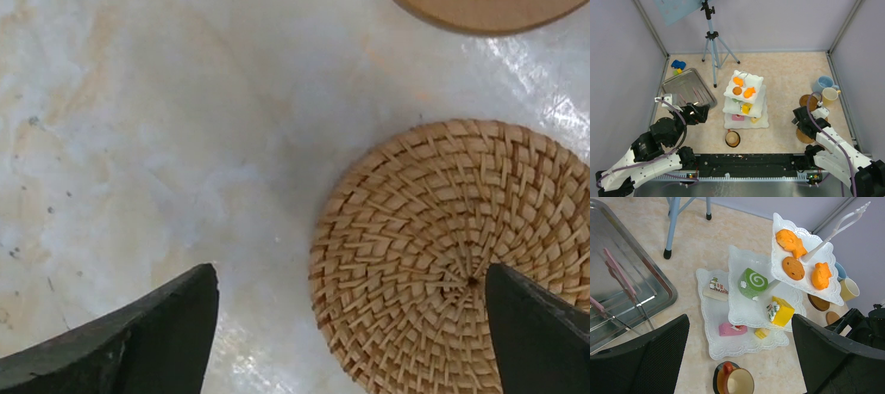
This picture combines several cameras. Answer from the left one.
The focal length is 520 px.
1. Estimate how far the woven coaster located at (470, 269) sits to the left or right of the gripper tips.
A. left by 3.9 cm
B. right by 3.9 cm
B. right by 3.9 cm
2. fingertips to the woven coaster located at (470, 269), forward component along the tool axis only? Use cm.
1.4 cm
